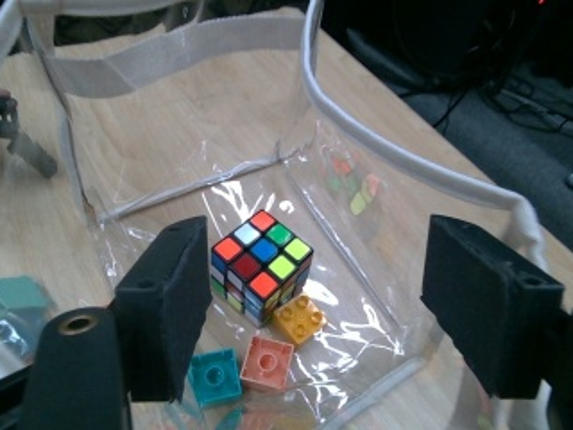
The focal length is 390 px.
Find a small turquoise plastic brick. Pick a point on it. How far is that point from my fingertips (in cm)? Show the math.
Where the fingertips would meet: at (315, 237), depth ≈ 11.2 cm
Small turquoise plastic brick: at (212, 375), depth ≈ 26.5 cm
Forward = object depth − fingertip depth = 26.5 − 11.2 = 15.3 cm
Right of the fingertips ≈ -5.8 cm
Down from the fingertips ≈ 10.3 cm
Distance = √(forward² + right² + down²) = √(15.3² + (-5.8)² + 10.3²) = 19.3 cm
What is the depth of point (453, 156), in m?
0.464
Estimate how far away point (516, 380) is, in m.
0.072
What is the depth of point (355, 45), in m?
1.700
